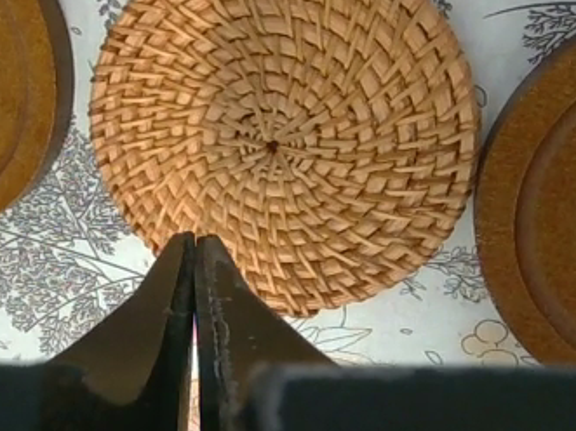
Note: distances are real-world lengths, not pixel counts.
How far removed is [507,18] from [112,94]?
4.14 inches

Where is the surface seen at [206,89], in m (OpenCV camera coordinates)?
(-0.022, -0.034, 0.183)

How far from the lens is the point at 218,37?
17.6 centimetres

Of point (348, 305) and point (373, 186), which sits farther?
point (348, 305)

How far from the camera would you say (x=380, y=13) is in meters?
0.168

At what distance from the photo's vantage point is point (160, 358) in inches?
3.22

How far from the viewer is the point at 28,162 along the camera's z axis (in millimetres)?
196

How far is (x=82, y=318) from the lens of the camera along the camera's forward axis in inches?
8.96

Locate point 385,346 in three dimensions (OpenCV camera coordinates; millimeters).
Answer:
(28, 38, 208)

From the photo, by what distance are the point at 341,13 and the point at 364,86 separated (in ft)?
0.063

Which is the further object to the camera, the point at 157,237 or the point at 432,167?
the point at 157,237

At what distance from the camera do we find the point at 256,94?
0.180 meters

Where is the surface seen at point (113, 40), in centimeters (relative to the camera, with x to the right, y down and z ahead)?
(-4.8, -4.8, 18.2)

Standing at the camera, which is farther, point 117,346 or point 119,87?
point 119,87

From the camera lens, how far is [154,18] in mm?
179

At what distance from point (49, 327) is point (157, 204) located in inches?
2.75

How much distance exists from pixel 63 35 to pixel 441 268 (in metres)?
0.125

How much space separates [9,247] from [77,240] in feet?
0.089

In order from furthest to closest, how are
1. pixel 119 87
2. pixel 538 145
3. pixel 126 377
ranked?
pixel 119 87 → pixel 538 145 → pixel 126 377

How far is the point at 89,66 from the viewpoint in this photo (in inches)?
7.61

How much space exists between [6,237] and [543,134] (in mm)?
166

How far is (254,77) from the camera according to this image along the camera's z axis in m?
0.179

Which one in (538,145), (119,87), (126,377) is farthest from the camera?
(119,87)
